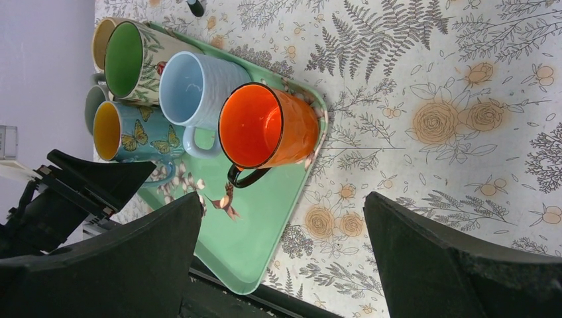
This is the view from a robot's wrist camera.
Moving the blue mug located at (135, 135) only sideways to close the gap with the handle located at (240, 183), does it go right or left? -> Right.
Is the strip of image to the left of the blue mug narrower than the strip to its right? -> Yes.
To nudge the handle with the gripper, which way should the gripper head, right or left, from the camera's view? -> Left.
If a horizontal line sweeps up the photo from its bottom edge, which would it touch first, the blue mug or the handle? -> The handle.
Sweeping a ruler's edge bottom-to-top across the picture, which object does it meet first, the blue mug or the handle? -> The handle.
